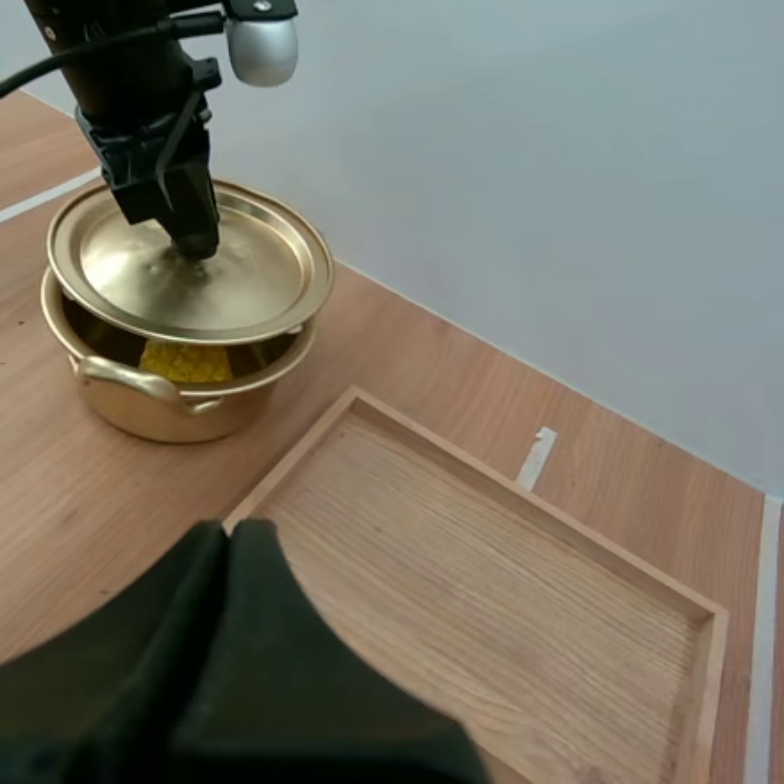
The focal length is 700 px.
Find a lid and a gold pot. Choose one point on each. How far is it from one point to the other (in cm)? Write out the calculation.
Lid: pixel (268, 275), depth ≈ 42.3 cm
Gold pot: pixel (209, 409), depth ≈ 38.7 cm
Offset in the image plane ≈ 8.5 cm
Depth offset = 42.3 - 38.7 = 3.6 cm
Total distance = sqrt(offset in the image plane^2 + depth offset^2) = sqrt(8.5^2 + 3.6^2) = 9.2 cm
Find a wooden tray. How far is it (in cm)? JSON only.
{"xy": [575, 659], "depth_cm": 36.9}
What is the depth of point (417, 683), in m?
0.342
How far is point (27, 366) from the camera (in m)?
0.445
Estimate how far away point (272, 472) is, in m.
0.397
